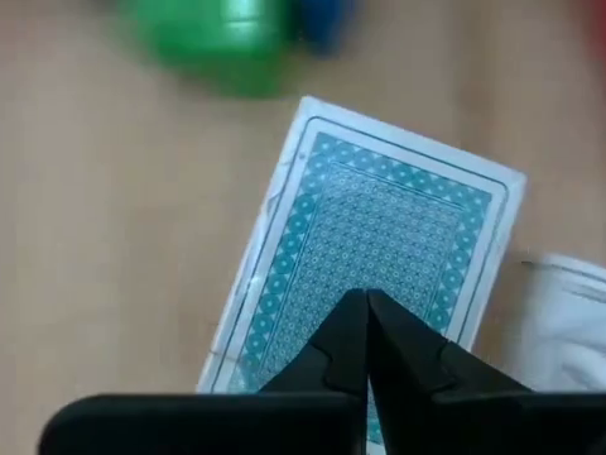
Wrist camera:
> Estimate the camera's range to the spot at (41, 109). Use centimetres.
11.1 cm
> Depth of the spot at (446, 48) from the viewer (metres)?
0.103 m
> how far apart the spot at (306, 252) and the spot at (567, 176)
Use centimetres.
7.0 cm
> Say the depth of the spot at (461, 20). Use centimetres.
10.3 cm
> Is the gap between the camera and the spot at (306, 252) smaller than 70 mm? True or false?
False
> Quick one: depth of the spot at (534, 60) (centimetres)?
10.2 cm
